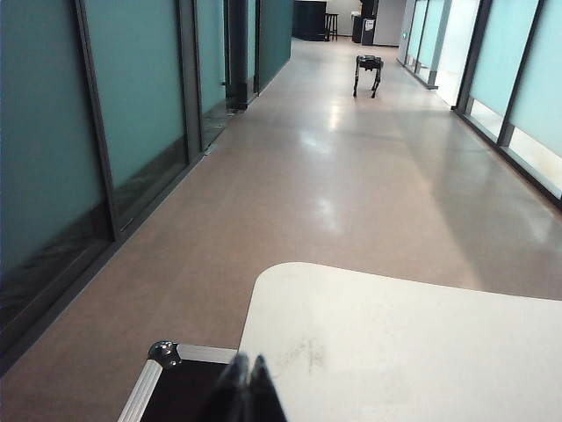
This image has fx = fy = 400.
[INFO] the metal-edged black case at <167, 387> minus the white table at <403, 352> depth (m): 0.23
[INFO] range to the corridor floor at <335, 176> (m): 2.34
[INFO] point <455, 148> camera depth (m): 2.96
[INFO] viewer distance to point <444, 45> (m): 4.15
